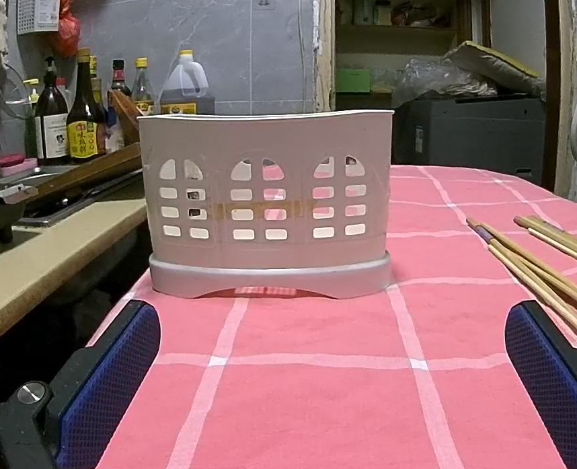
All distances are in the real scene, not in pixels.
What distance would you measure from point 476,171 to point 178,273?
21.26 inches

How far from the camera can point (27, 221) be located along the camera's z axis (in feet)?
1.430

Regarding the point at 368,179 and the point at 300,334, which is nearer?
the point at 300,334

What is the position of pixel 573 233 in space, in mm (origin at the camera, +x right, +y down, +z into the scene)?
(308, 7, 372)

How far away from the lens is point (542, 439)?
0.454ft

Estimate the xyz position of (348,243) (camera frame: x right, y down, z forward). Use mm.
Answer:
(41, 6, 281)

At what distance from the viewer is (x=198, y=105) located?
2.996ft

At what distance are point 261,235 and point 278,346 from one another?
0.262 ft

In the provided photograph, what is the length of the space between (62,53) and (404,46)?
1796mm

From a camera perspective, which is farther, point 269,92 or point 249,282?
point 269,92

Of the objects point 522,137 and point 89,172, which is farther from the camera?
point 522,137

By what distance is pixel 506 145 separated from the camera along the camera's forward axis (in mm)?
1317

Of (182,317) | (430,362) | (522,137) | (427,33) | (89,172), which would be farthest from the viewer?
(427,33)

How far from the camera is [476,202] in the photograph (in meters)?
0.486

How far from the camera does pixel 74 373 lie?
0.267 feet

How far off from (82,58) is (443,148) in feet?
3.752

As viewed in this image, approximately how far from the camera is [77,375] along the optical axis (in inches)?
3.17

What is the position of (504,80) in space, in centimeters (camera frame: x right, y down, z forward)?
(79.8, -55.9, 130.2)

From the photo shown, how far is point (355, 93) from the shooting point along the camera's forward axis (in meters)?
2.058

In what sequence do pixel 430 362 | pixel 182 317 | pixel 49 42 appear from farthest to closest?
pixel 49 42
pixel 182 317
pixel 430 362

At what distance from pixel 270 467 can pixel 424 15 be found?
2.375 meters

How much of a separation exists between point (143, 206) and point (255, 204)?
0.304 m

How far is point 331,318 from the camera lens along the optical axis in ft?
0.838
